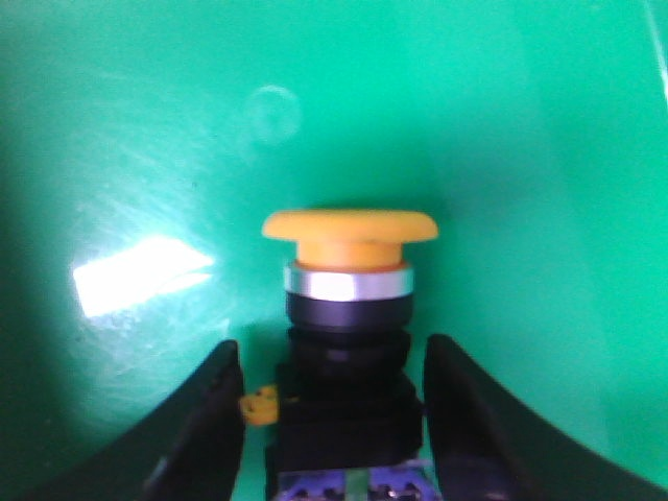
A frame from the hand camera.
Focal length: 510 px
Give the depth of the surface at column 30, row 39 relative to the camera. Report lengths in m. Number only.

0.12

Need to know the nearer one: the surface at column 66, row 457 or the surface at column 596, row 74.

surface at column 66, row 457

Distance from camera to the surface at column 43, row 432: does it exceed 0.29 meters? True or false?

False

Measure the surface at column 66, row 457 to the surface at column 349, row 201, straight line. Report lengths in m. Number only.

0.09

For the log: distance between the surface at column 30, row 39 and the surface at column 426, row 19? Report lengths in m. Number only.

0.10

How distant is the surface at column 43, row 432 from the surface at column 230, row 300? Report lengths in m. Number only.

0.05

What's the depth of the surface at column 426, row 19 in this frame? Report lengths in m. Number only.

0.14

